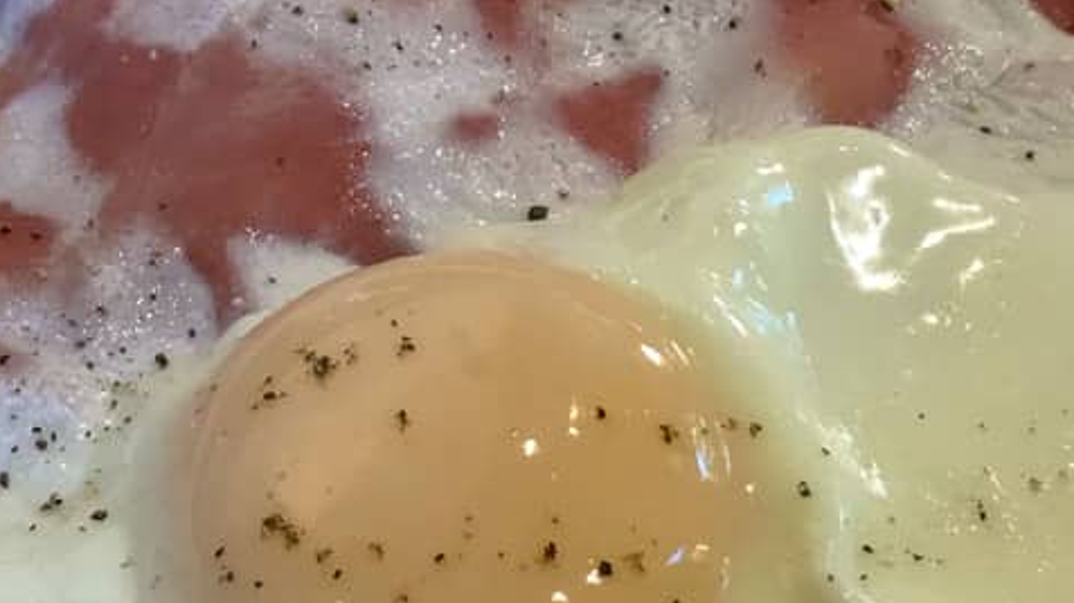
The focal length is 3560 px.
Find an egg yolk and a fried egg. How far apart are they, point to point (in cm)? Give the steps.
Egg yolk: at (455, 498), depth ≈ 25.3 cm
Fried egg: at (678, 590), depth ≈ 24.9 cm
Difference in the image plane ≈ 1.7 cm
Depth difference = 25.3 − 24.9 = 0.4 cm
Straight-line distance = √(difference in the image plane² + depth difference²) = √(1.7² + 0.4²) = 1.7 cm
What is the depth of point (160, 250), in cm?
27.6
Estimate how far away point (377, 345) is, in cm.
26.0
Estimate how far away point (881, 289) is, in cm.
26.6
